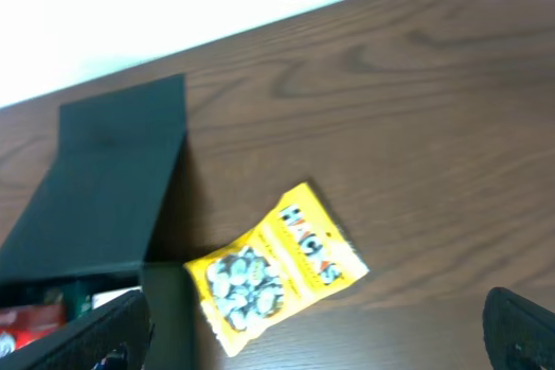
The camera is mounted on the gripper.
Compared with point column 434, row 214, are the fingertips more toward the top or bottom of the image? The fingertips are nearer the bottom of the image than point column 434, row 214.
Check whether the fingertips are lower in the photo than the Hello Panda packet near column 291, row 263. Yes.
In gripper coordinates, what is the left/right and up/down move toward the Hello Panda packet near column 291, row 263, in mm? The gripper should go 21 mm left and 140 mm down.
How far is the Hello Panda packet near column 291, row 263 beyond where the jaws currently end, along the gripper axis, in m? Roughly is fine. About 0.21 m.
